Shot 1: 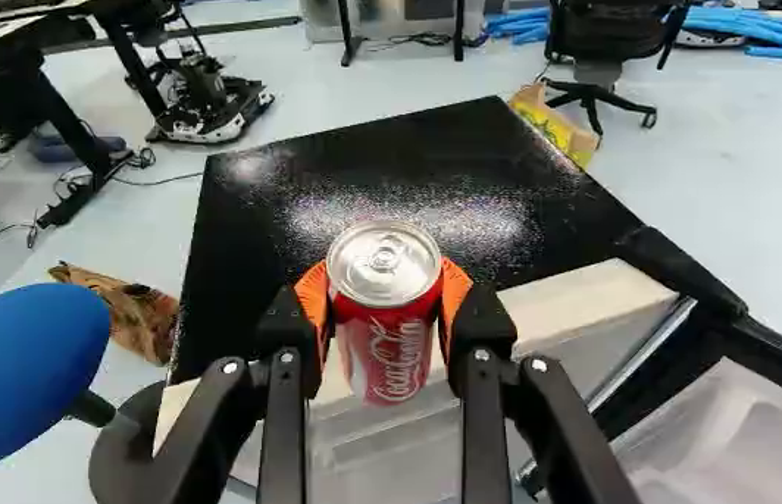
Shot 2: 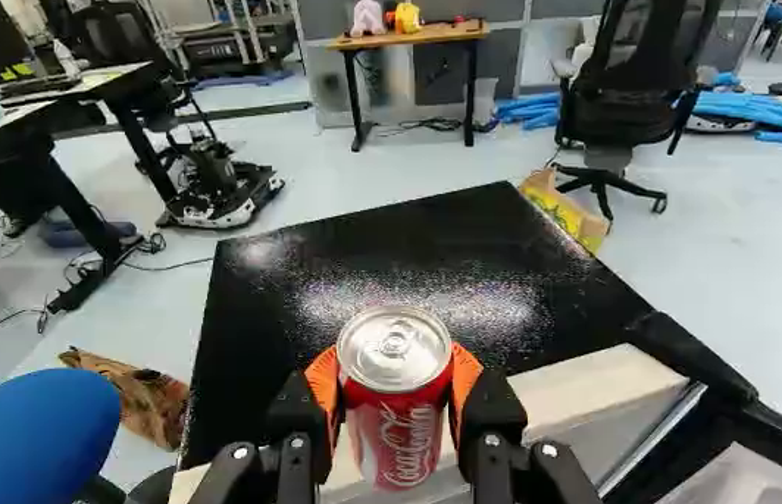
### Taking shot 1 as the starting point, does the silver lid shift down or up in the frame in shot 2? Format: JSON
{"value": "down"}

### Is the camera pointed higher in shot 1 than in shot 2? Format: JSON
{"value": "no"}

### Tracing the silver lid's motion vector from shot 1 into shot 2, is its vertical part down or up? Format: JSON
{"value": "down"}

